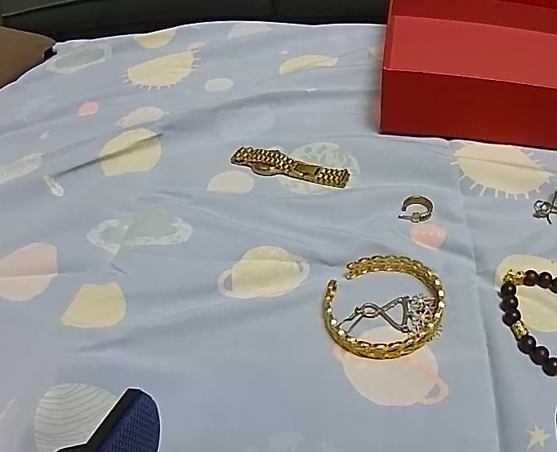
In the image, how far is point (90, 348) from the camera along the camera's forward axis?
0.707 ft

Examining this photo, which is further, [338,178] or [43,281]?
[338,178]

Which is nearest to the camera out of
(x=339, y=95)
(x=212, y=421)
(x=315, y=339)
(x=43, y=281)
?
(x=212, y=421)

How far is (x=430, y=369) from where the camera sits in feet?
0.674

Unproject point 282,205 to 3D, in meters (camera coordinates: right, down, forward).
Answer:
(0.002, -0.012, 0.293)

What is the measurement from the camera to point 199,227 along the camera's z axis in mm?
285

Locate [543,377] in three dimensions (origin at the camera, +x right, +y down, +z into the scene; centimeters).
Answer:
(11.5, 6.7, 19.3)

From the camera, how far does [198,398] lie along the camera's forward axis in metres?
0.208

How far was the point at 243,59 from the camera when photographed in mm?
442

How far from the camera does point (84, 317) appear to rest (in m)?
0.228

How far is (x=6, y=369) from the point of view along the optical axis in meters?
0.226

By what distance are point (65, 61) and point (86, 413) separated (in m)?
0.418

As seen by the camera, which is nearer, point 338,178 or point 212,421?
point 212,421

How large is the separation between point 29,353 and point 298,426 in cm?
14.3

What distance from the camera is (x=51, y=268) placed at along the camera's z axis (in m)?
0.274

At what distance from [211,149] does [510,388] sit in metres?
0.240

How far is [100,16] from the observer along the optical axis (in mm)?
1016

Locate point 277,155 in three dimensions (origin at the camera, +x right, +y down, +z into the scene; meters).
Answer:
(-0.001, -0.045, 0.326)

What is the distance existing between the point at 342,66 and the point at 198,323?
0.268 metres

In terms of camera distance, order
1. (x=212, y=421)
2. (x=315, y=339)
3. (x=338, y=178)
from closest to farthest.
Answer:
(x=212, y=421), (x=315, y=339), (x=338, y=178)

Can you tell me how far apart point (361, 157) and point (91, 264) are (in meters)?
0.176

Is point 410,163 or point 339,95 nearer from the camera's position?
point 410,163

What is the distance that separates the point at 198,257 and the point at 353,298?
0.085 meters
